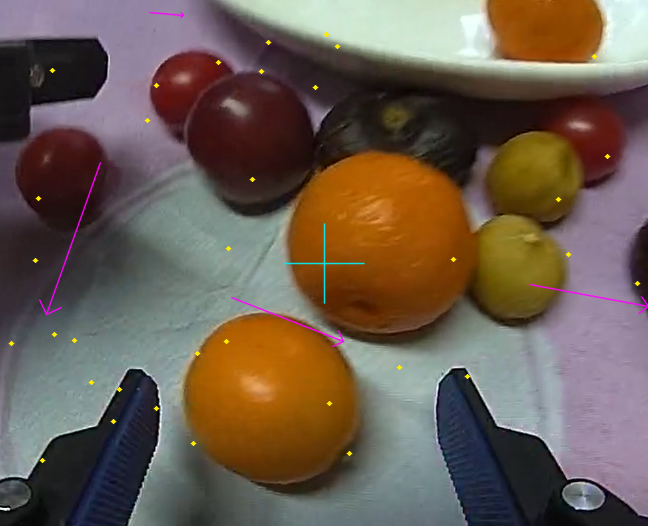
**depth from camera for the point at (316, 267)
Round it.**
Around 13 centimeters

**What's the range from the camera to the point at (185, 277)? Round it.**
Around 17 centimeters

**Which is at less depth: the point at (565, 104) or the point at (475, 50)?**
The point at (565, 104)

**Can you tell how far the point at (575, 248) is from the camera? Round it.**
Around 17 centimeters

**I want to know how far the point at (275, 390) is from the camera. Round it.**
Around 12 centimeters

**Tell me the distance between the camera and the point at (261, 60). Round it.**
Around 22 centimeters

